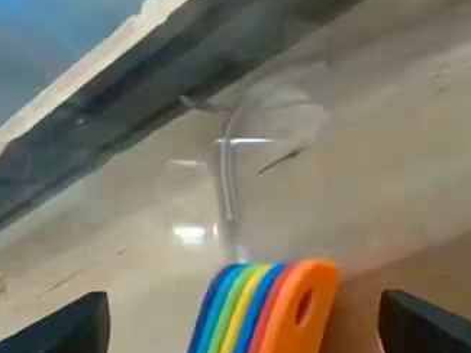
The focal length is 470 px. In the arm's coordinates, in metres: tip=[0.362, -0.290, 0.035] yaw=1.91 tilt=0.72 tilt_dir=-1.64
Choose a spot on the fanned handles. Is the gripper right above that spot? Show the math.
Fanned handles: at (265, 349)
Spot straight below the gripper: (249, 310)
Gap right in the picture ≈ 0.009 m
Gap up in the picture ≈ -0.005 m
Picture right, in the arm's axes = (cos(yaw), sin(yaw)) = (cos(1.91), sin(1.91)) = (-0.333, 0.943)
Picture up, in the arm's axes = (-sin(yaw), cos(yaw)) = (-0.943, -0.333)
Move = gap right × picture right + gap up × picture up = 0.009 × (-0.333, 0.943) + (-0.005) × (-0.943, -0.333) = (0.002, 0.010) m
Goal = tip + move = (0.362, -0.290) + (0.002, 0.010) = (0.364, -0.280) m
Length of the move = √(0.002² + 0.010²) = 0.010 m
Lined up (within 0.02 m)? 0.010 < 0.02, so yes
